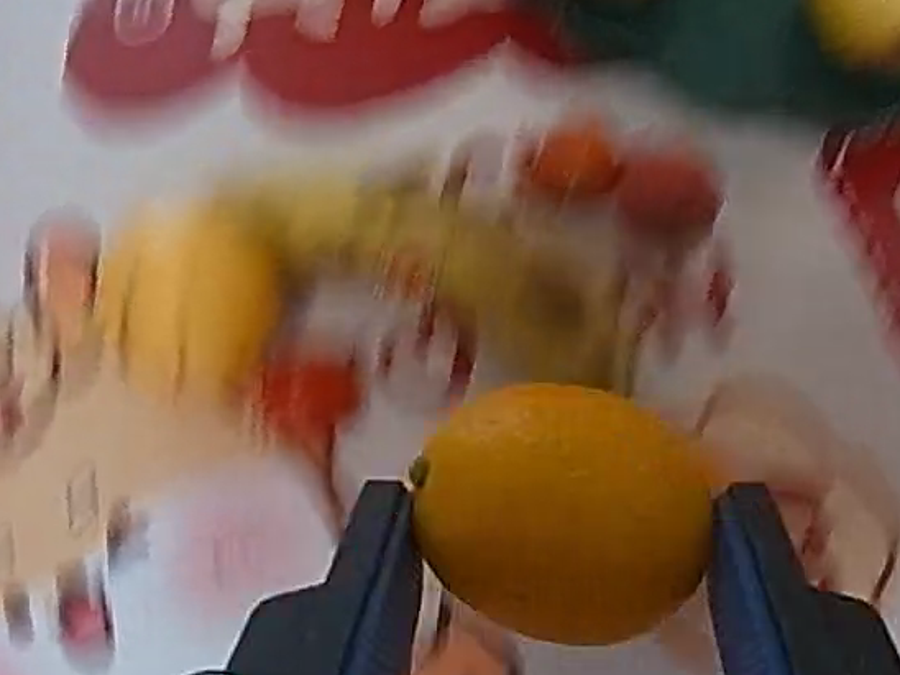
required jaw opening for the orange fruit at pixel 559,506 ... 0.03 metres
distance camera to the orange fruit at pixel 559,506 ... 0.11 metres
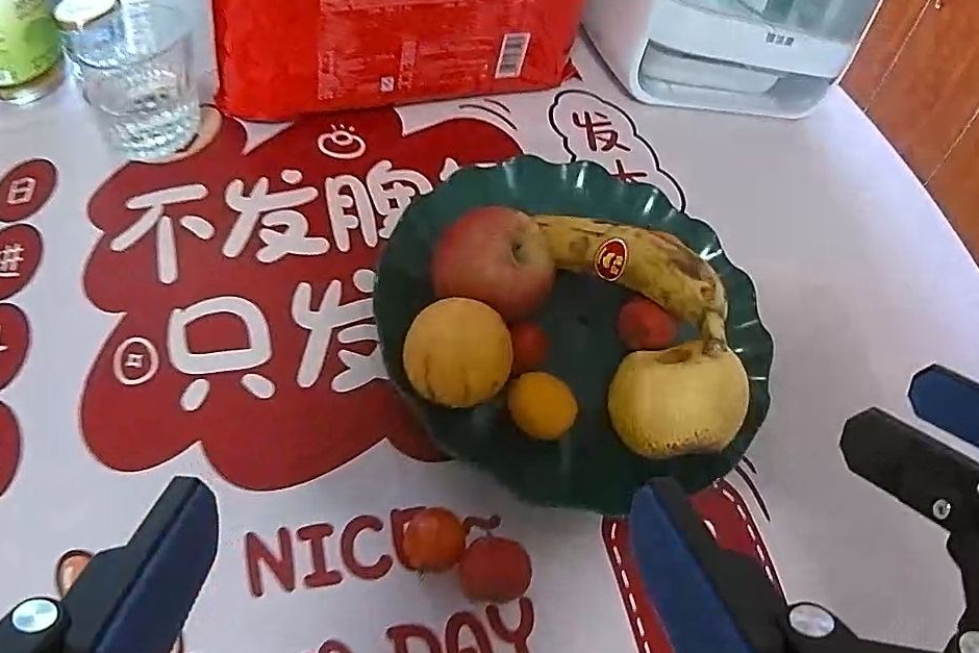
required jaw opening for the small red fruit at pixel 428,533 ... 0.03 metres
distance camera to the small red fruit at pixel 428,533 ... 0.28 metres
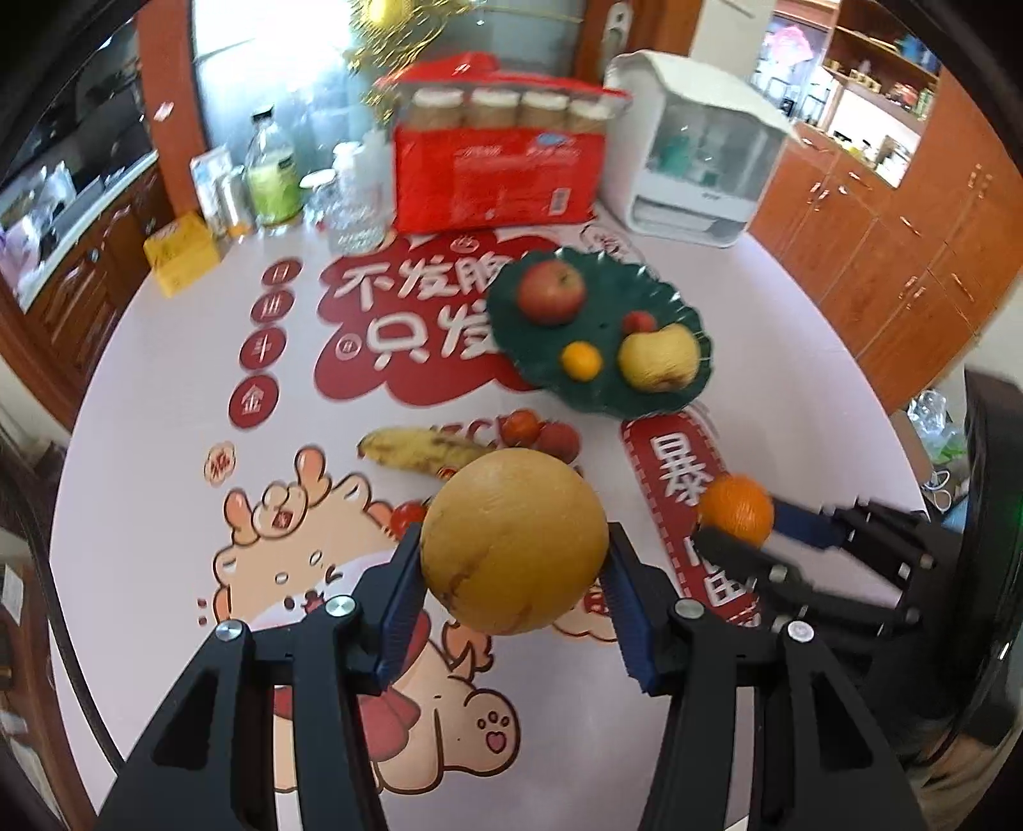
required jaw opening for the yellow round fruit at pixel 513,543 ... 0.05 metres
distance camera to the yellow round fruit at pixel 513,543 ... 0.09 metres
